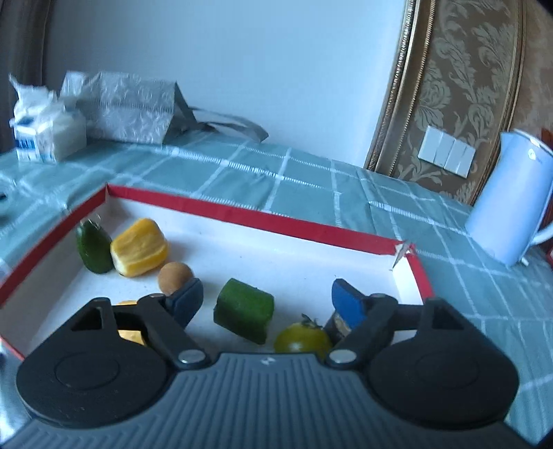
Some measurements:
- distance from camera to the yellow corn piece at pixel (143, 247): 18.4 cm
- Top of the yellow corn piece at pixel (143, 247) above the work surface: 3.4 cm
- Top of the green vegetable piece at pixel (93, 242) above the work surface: 4.1 cm
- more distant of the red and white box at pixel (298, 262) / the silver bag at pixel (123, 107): the silver bag
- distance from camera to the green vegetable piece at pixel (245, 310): 14.6 cm
